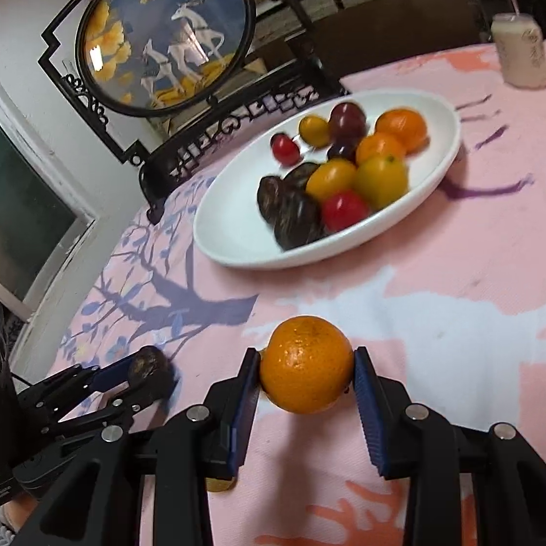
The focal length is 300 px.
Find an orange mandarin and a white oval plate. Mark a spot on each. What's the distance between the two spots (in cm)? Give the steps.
Orange mandarin: at (306, 352), depth ≈ 10.8 cm
White oval plate: at (235, 234), depth ≈ 26.7 cm
Offset across the image ≈ 9.5 cm
Depth offset = 26.7 - 10.8 = 15.9 cm
Total distance = √(offset across the image² + depth offset²) = √(9.5² + 15.9²) = 18.5 cm
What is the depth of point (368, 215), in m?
0.179
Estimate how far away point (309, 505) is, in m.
0.110
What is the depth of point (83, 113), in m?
0.356
